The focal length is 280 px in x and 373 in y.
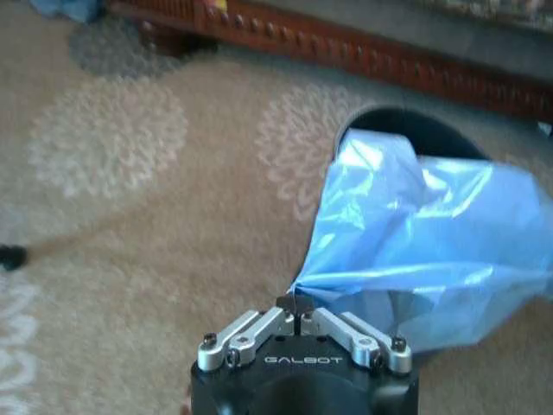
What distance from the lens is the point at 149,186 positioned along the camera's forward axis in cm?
57.4

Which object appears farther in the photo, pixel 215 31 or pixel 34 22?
pixel 34 22

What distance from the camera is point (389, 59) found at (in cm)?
73.4

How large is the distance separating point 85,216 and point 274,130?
1.418 ft

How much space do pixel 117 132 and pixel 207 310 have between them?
39.8 cm

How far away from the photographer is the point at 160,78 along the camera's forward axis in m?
0.767

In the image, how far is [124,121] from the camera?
660 mm

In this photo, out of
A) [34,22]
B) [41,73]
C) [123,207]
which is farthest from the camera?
[34,22]

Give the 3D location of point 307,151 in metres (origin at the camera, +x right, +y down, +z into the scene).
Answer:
(0.066, -0.110, 0.702)

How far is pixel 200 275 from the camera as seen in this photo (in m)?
0.493

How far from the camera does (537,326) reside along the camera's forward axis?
1.789 feet

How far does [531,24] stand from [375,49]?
312 millimetres

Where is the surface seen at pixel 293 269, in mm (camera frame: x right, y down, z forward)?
(24, 83, 532)

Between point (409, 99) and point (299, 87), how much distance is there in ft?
1.207

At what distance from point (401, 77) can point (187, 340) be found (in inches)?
27.81

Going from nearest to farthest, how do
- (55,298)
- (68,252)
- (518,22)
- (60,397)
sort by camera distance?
(60,397)
(55,298)
(68,252)
(518,22)

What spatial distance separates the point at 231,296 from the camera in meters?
0.485

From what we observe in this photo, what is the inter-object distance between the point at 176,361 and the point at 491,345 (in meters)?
0.553

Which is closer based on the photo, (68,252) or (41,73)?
(68,252)

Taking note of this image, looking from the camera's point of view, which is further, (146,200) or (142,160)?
(142,160)

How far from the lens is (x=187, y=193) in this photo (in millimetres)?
581

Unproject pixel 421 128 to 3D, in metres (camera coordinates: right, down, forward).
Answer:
(0.195, -0.086, 0.390)

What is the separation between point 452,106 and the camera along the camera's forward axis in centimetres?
90.8
